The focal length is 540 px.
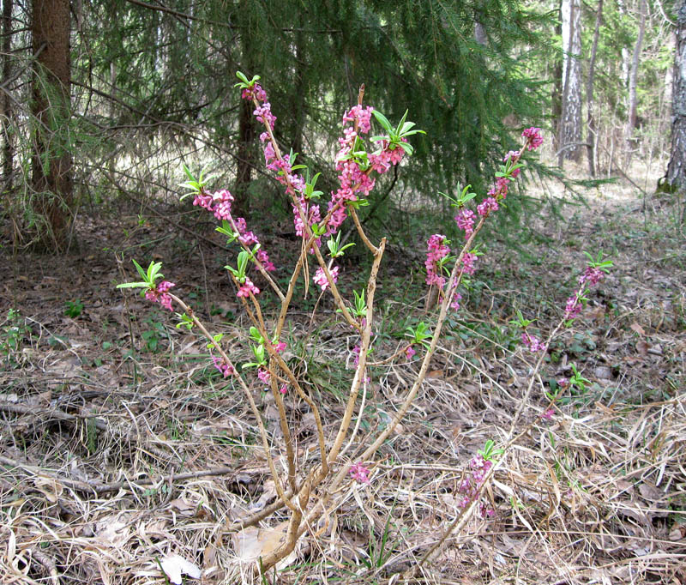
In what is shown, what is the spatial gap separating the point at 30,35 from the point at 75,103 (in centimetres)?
102

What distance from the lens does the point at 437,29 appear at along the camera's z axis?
3.16 metres

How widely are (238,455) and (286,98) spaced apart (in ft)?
8.87

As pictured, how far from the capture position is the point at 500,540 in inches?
81.7

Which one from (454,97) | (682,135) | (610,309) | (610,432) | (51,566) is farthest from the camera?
(682,135)

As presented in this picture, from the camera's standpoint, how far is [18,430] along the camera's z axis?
7.84 feet

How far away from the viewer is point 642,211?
7.23m

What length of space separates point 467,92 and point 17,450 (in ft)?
10.2

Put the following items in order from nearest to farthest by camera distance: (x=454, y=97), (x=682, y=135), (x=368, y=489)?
(x=368, y=489) → (x=454, y=97) → (x=682, y=135)

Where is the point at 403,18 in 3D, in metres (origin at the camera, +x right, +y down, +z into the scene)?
(0.36, -1.65, 3.27)

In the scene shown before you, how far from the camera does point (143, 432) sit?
2480 millimetres

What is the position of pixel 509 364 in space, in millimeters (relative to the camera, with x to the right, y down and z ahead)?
(1069, 464, 3475)

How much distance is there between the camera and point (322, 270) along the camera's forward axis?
5.24 ft

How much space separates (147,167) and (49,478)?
7.75 feet

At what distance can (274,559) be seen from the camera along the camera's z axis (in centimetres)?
172

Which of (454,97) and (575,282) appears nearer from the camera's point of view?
(454,97)

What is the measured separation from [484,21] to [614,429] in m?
2.48

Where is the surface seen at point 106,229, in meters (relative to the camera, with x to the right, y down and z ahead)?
(-2.29, -0.61, 5.25)

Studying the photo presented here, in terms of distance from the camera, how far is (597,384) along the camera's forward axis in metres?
3.33

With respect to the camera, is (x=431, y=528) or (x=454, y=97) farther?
(x=454, y=97)

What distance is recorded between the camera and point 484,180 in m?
3.89

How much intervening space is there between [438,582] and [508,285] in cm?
316

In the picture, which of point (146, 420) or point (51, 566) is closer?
point (51, 566)
